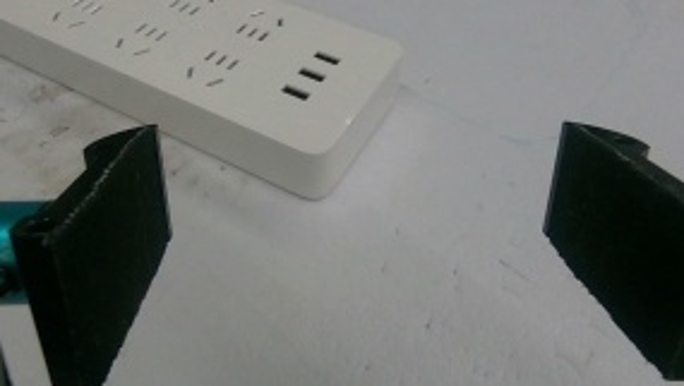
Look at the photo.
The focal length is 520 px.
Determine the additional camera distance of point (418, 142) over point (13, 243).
7.2 inches

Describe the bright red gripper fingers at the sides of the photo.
The gripper fingers are black, not red.

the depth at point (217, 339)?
7.3 inches

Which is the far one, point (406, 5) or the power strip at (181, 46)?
Point (406, 5)

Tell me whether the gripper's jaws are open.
Yes, the jaws are open with a wide gap between them.

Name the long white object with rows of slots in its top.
It is a power strip with USB ports.

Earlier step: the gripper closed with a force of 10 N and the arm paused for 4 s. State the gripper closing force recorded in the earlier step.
10 N

